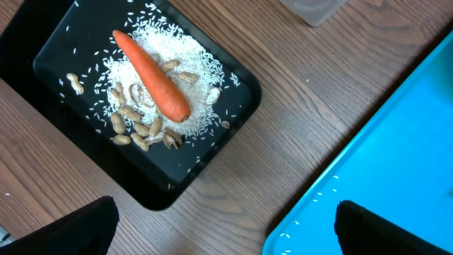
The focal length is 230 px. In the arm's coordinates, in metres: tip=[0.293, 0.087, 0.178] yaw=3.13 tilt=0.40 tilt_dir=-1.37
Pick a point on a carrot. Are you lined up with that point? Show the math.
Carrot: at (172, 103)
Spot straight below the gripper: (239, 147)
Error right in the picture ≈ -0.069 m
Error up in the picture ≈ 0.049 m
Picture right, in the arm's axes = (cos(yaw), sin(yaw)) = (cos(3.13), sin(3.13)) = (-1.000, 0.012)
Picture up, in the arm's axes = (-sin(yaw), cos(yaw)) = (-0.012, -1.000)
Move = error right · picture right + error up · picture up = -0.069 · (-1.000, 0.012) + 0.049 · (-0.012, -1.000) = (0.068, -0.050) m
New position = tip + move = (0.293, 0.087) + (0.068, -0.050) = (0.361, 0.037) m
Length of the move = √(0.068² + (-0.050)²) = 0.084 m
Lined up (within 0.02 m)? 0.084 ≥ 0.02, so no
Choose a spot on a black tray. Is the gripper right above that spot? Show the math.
Black tray: at (38, 44)
Spot straight below the gripper: (239, 147)
Error right in the picture ≈ -0.250 m
Error up in the picture ≈ 0.121 m
Picture right, in the arm's axes = (cos(yaw), sin(yaw)) = (cos(3.13), sin(3.13)) = (-1.000, 0.012)
Picture up, in the arm's axes = (-sin(yaw), cos(yaw)) = (-0.012, -1.000)
Move = error right · picture right + error up · picture up = -0.250 · (-1.000, 0.012) + 0.121 · (-0.012, -1.000) = (0.249, -0.124) m
New position = tip + move = (0.293, 0.087) + (0.249, -0.124) = (0.542, -0.037) m
Length of the move = √(0.249² + (-0.124)²) = 0.278 m
Lined up (within 0.02 m)? 0.278 ≥ 0.02, so no
